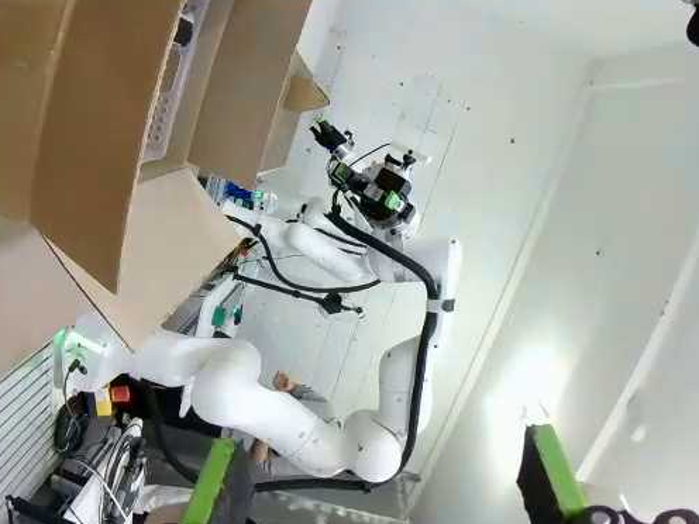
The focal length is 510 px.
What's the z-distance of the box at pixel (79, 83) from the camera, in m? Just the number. 0.26
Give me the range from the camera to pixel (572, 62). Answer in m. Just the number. 2.92
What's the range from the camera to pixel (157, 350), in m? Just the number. 0.93
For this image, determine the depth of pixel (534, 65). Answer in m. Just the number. 2.96
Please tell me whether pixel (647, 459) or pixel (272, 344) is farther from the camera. pixel (272, 344)
